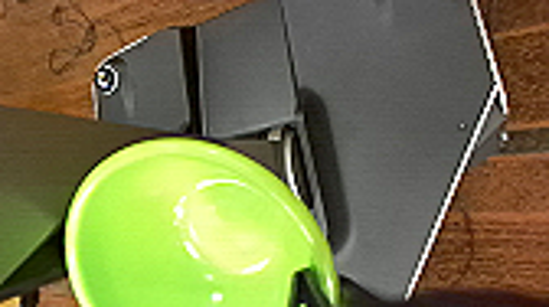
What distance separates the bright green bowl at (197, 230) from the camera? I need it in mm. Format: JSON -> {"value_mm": 143}
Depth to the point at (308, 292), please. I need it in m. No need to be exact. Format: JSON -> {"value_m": 0.11}
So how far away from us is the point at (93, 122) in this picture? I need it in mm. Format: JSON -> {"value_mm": 168}
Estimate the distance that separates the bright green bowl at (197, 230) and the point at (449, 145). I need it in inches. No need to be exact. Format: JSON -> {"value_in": 12}
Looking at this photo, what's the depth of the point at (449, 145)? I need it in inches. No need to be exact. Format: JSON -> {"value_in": 13}
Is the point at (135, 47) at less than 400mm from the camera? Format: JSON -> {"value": false}
